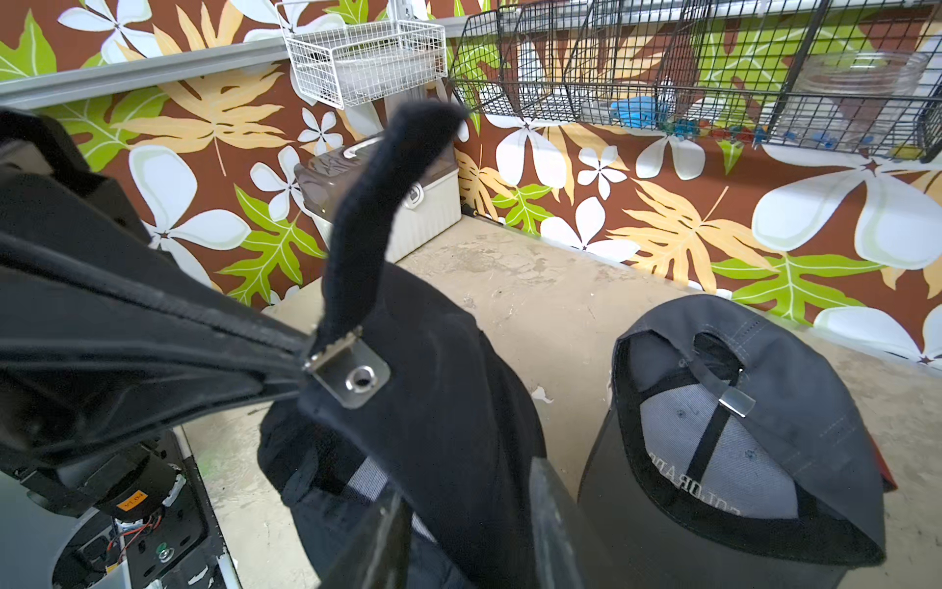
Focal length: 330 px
As viewed from the wrist camera, by how much is the silver buckle @ x=351, y=371 above or below the gripper's line?
A) 3.3 cm down
B) 3.3 cm up
B
Horizontal alignment with the silver buckle @ x=351, y=371 requires moving which way, left or right?
A) right
B) left
B
How far is the silver buckle @ x=351, y=371 in front of your fingers, counting only the direction they point, in centimeters?
0.6 cm
